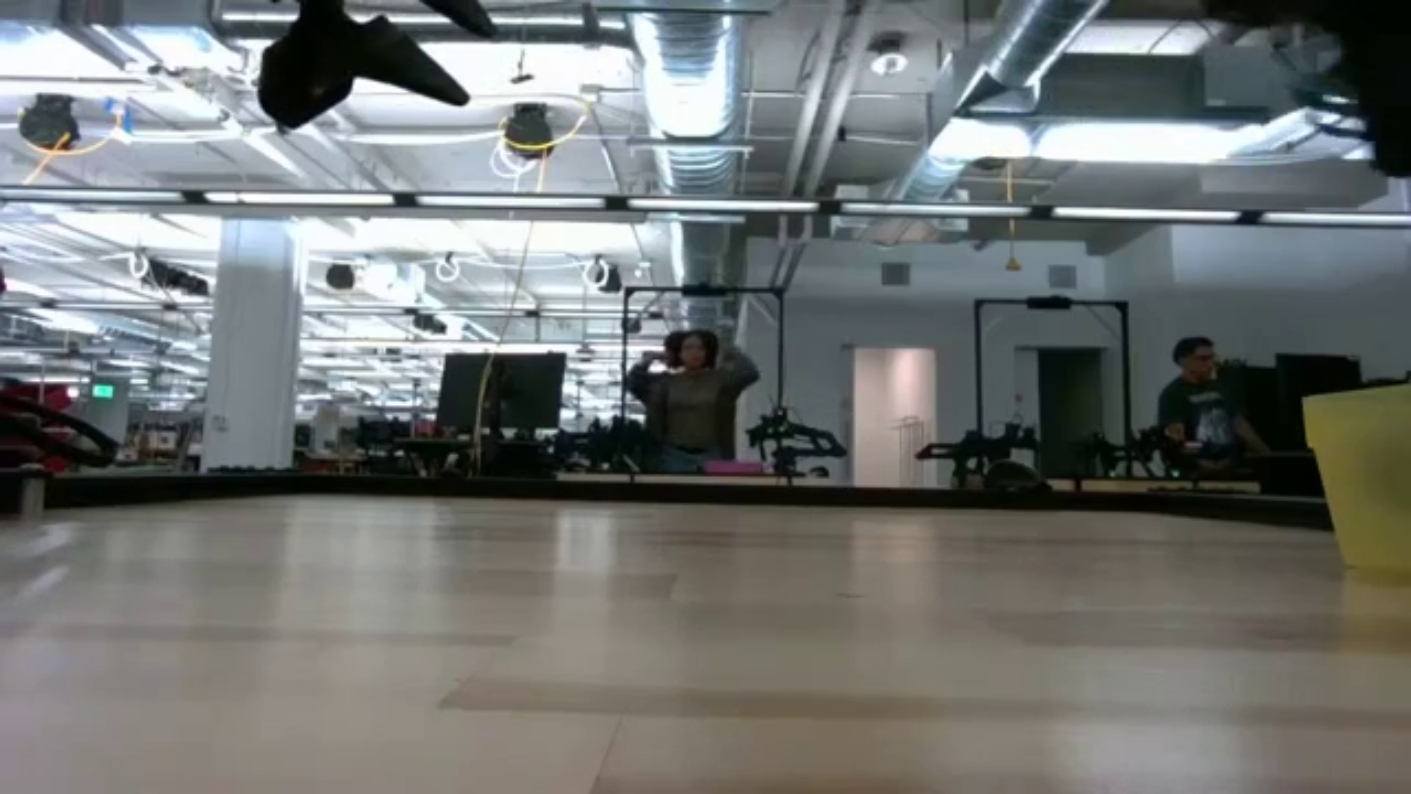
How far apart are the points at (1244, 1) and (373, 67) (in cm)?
43.3
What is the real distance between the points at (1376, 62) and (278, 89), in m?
0.514
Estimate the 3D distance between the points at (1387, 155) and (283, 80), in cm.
51.9
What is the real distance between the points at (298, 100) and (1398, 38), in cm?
50.9
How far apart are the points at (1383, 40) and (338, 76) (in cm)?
47.6
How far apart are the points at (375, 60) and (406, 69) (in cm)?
1.5
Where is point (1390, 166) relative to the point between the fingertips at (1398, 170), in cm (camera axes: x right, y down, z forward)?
-0.6, -0.1, -0.2
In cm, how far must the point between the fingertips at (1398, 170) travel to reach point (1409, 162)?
0.9
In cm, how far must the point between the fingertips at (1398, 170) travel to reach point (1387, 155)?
0.9
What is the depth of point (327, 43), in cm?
37.8
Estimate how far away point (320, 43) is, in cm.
38.4
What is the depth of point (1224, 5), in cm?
33.8
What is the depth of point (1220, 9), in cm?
34.1
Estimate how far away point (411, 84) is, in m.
0.395
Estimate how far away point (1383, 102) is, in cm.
28.1
